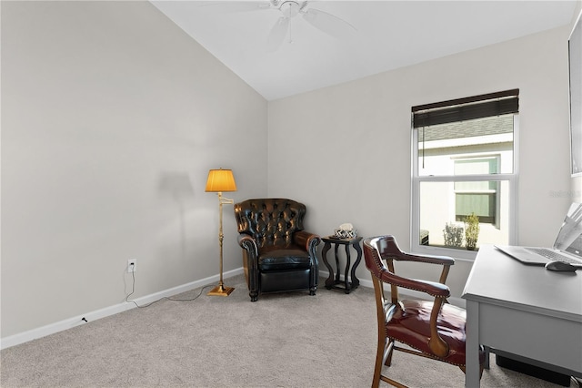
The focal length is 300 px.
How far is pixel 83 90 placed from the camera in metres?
2.63

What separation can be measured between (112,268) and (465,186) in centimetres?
357

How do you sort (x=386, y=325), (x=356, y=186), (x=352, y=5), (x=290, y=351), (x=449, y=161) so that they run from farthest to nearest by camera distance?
(x=356, y=186) → (x=449, y=161) → (x=352, y=5) → (x=290, y=351) → (x=386, y=325)

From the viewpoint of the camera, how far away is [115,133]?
2.86 m

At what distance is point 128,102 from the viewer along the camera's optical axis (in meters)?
2.96

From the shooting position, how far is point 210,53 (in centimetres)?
368

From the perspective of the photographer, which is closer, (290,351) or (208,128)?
(290,351)

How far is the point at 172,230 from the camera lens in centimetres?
336

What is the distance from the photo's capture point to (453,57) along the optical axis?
2.97 m

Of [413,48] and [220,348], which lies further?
[413,48]

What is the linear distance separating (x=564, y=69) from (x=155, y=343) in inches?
155

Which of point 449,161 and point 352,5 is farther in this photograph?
point 449,161

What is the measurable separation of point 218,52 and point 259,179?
5.77ft

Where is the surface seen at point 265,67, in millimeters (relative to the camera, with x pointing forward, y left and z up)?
(3754, 329, 1598)

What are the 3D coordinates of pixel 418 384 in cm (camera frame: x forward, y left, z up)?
(176, -76, -114)

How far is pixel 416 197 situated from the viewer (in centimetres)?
327

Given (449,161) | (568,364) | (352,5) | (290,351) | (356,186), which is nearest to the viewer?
(568,364)

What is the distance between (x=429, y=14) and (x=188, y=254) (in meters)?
3.46

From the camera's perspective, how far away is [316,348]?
2178mm

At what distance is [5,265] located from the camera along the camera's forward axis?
88.4 inches

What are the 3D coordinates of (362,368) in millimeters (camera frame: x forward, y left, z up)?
(1919, -463, -1129)

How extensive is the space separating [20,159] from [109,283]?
1.29m

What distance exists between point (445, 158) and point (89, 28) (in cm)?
364
